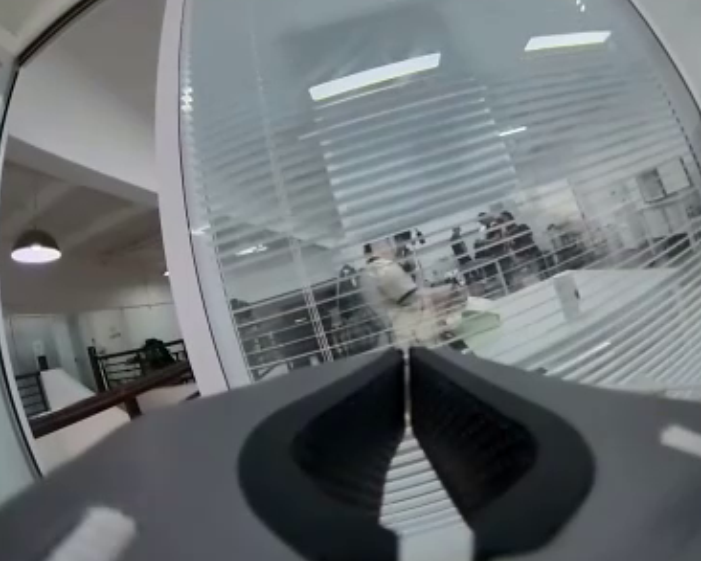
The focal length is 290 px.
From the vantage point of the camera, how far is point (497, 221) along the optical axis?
398mm

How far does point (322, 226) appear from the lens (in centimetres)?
43.4

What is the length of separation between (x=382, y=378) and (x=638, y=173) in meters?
0.599

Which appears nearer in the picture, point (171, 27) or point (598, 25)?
point (598, 25)

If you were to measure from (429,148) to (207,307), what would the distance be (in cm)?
42.5

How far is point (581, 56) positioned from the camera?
338 millimetres

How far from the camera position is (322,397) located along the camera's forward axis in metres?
0.078

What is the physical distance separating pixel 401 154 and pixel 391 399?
396mm

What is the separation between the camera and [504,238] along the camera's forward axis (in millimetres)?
398

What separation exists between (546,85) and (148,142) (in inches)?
126.03

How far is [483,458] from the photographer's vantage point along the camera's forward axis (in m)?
0.074

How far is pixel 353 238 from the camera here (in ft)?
1.406

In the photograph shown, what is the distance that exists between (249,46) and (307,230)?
1.273 ft

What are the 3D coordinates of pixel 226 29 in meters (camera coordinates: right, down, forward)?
(-0.279, -0.492, 0.440)

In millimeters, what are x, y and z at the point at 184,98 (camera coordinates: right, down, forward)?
(-325, -320, 445)

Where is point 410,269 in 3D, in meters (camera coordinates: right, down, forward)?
(0.088, -0.015, 0.420)

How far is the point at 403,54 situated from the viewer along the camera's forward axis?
0.401 metres

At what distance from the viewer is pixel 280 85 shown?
431 millimetres
